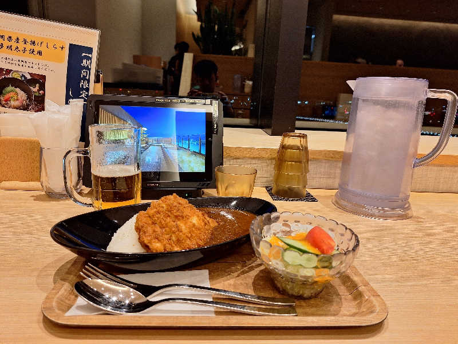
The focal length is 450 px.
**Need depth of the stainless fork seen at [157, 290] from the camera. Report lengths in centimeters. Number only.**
40.6

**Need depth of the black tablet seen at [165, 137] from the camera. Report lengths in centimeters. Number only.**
69.2

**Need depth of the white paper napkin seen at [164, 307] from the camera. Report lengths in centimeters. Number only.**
39.7

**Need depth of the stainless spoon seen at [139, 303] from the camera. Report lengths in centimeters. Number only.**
39.6

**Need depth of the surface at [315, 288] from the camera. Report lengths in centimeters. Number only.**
41.8

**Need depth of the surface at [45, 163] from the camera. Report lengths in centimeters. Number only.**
65.6

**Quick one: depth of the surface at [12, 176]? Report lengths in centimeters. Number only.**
73.1

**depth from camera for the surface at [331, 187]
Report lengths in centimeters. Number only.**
83.7

